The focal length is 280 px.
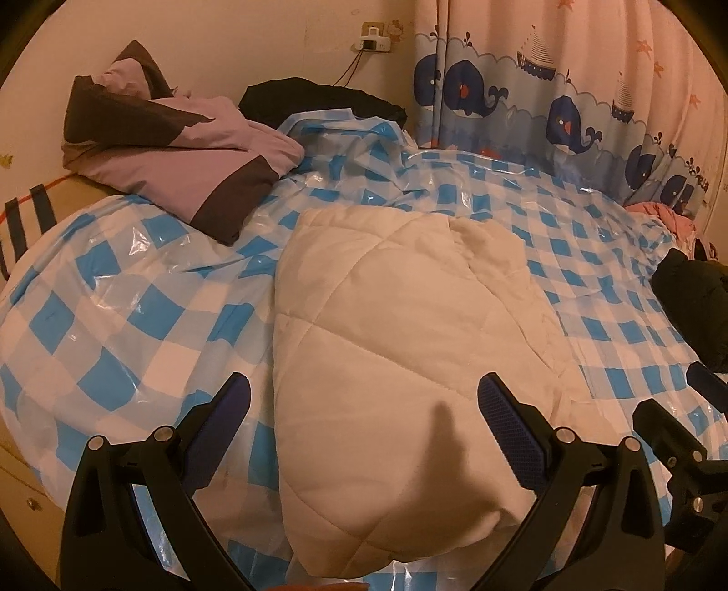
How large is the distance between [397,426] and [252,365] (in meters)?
0.175

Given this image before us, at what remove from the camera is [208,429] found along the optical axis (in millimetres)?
72

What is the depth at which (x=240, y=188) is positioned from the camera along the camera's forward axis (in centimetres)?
40.2

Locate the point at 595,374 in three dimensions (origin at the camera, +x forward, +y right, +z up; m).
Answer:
(0.284, 0.332, -0.111)

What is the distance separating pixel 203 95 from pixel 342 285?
0.777 metres

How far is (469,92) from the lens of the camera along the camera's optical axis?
79.2 cm

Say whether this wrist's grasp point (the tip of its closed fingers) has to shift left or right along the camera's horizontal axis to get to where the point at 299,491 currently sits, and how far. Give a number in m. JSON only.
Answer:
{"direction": "left", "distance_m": 0.034}

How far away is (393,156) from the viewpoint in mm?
626

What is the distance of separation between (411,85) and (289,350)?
1.186 metres

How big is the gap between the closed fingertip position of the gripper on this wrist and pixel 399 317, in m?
0.049

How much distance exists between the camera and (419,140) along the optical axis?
0.905m

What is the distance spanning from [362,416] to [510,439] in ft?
0.251

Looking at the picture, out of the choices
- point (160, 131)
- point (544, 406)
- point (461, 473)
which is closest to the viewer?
point (461, 473)

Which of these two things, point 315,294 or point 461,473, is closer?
point 461,473

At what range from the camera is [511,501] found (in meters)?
0.100

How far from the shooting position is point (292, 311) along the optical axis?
0.205 meters

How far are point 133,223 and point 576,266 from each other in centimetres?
84.6

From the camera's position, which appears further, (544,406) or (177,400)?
(177,400)

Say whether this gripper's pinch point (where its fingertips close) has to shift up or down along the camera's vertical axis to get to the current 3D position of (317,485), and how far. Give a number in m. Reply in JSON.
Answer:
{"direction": "down", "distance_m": 0.063}

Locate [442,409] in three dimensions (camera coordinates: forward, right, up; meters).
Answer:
(0.135, 0.042, -0.059)

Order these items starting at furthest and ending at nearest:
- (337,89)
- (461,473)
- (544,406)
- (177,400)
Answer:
1. (337,89)
2. (177,400)
3. (544,406)
4. (461,473)

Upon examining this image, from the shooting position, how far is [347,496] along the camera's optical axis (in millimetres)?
112

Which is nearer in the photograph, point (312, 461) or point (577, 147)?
point (312, 461)

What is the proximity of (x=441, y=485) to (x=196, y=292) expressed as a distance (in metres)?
0.340

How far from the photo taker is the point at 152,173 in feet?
0.996

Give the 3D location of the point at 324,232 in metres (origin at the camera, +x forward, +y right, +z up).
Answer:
(0.248, -0.034, 0.058)

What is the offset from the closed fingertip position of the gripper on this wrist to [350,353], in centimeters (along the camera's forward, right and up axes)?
(2.9, -0.7, 0.2)
